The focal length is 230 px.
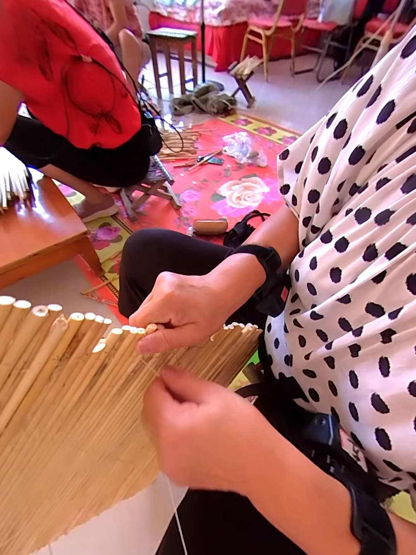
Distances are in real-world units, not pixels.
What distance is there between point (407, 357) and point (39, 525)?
1.655 feet

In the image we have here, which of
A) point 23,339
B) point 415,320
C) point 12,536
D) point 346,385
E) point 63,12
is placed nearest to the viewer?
point 23,339

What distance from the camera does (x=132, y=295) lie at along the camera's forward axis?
39.8 centimetres

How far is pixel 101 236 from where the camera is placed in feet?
3.301

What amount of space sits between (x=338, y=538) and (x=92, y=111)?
3.561ft

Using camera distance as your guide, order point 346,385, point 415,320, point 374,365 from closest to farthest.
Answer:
point 415,320, point 374,365, point 346,385

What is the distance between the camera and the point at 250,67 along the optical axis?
193.3 cm

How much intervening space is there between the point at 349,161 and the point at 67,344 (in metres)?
0.287

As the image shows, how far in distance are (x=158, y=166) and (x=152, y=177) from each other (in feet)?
0.230

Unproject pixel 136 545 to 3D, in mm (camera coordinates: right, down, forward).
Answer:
(-160, 597, 515)

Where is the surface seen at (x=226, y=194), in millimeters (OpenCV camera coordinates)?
(100, -440, 1224)

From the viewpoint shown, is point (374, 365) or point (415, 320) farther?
point (374, 365)

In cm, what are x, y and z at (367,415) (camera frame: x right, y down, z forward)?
(14.8, 12.8, 21.5)

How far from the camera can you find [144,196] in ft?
3.588

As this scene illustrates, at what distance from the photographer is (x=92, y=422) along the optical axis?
0.820 feet

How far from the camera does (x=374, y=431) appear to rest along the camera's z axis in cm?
20.8

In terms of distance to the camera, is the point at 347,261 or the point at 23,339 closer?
the point at 23,339

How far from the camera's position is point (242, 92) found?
1.945 metres

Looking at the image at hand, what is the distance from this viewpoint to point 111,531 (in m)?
0.523

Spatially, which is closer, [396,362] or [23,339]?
[23,339]

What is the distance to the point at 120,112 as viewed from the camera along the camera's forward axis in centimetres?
77.9

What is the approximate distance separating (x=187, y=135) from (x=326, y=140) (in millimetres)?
1541

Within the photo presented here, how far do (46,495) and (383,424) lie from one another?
38.8 centimetres
